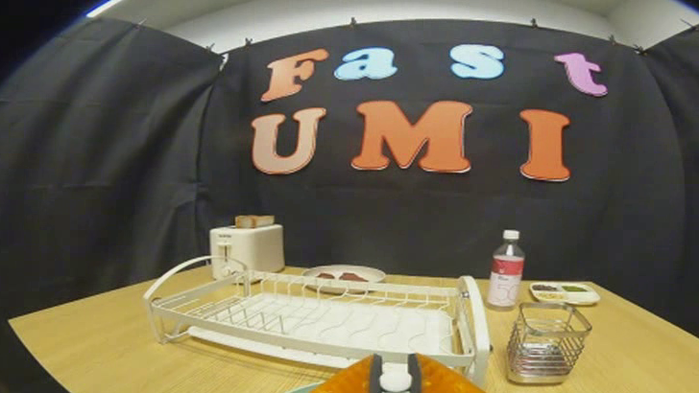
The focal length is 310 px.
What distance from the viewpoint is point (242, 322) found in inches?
17.72

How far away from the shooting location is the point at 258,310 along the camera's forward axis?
51.0cm

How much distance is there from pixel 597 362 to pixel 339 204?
77.2 centimetres

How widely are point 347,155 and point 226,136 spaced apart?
464 millimetres

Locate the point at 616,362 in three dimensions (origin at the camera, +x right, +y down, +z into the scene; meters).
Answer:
(0.365, 0.241, 0.249)

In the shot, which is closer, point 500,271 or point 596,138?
point 500,271

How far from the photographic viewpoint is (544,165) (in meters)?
0.757

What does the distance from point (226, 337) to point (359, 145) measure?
694 millimetres

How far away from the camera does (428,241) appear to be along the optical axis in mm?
830

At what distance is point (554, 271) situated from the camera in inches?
28.43

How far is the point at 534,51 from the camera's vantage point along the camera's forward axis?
2.564 feet

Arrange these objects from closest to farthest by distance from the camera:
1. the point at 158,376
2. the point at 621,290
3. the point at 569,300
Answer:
the point at 158,376 < the point at 569,300 < the point at 621,290

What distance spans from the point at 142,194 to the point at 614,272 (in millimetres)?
1531

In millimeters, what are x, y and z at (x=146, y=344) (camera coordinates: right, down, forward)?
(-302, 220, 332)

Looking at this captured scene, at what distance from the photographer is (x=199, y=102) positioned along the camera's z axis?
107.1 cm

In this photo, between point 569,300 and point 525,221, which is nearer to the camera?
point 569,300

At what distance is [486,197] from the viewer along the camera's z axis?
79.7cm

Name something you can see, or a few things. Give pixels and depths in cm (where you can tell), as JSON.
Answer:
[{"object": "white dish rack", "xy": [315, 319], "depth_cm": 46.4}, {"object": "bottle", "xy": [505, 269], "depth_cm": 50.7}, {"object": "wire basket", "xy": [546, 343]}, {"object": "small dish", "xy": [565, 293], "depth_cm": 55.0}, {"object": "spoon", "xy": [394, 381]}, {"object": "white toaster", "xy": [248, 246], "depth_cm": 68.7}]
